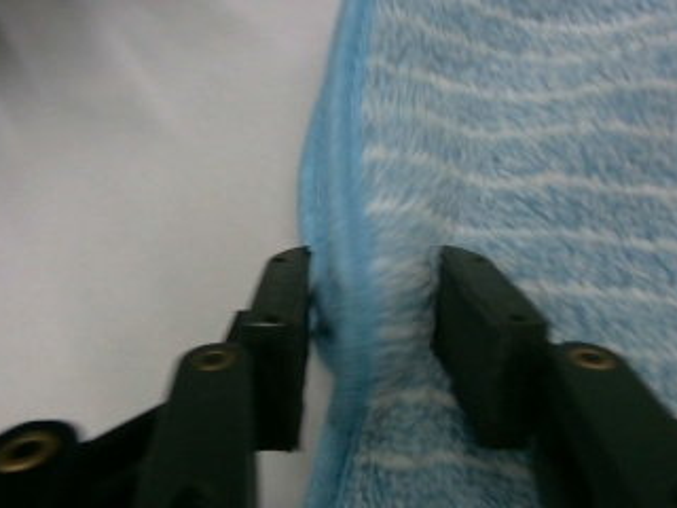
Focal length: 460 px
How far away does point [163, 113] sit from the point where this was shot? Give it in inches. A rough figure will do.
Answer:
I'd say 7 in.
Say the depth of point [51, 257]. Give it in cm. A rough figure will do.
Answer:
It's roughly 16 cm from the lens.
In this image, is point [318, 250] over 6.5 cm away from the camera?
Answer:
Yep.
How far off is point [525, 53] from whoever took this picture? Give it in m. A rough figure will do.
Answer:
The camera is 0.15 m from point [525, 53].
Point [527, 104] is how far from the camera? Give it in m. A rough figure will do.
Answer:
Somewhere near 0.13 m.
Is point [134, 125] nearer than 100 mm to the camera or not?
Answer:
Nope.
